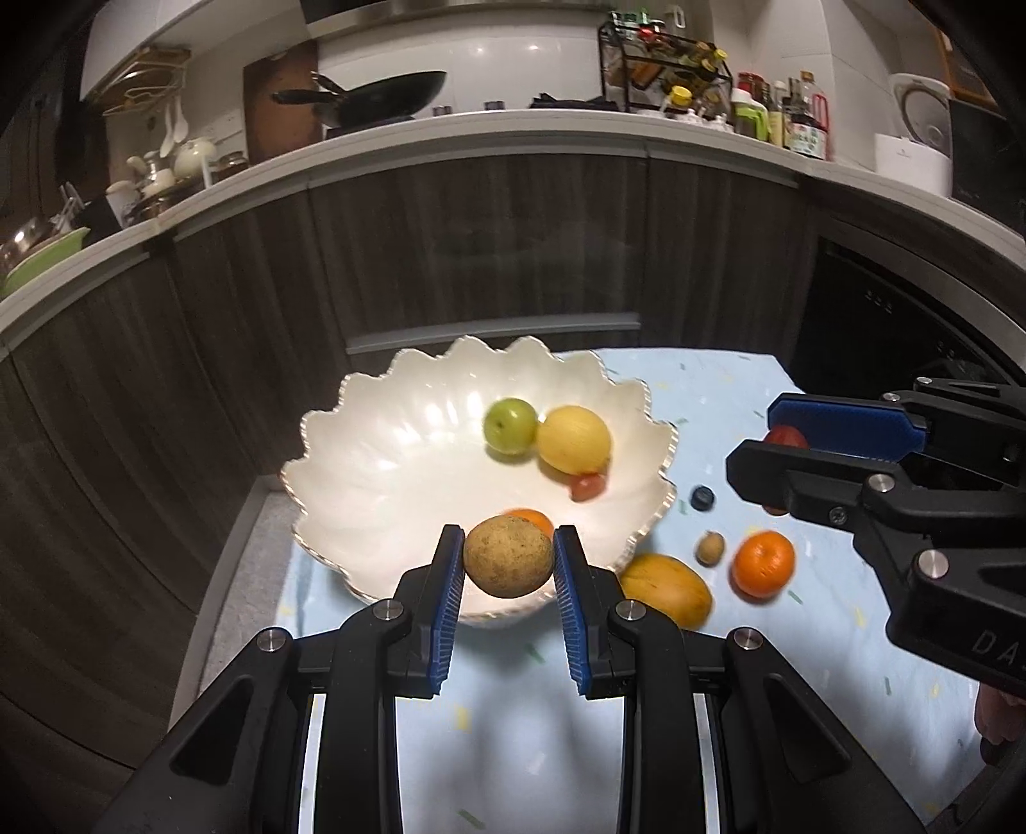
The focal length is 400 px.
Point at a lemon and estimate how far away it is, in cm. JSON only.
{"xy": [572, 440], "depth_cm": 29.3}
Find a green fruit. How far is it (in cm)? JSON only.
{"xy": [510, 425], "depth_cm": 31.8}
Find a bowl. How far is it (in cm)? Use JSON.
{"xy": [385, 488], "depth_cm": 31.7}
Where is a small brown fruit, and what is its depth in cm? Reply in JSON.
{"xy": [710, 549], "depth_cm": 24.5}
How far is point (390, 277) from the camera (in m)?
0.647
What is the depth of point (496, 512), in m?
0.298
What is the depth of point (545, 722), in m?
0.178
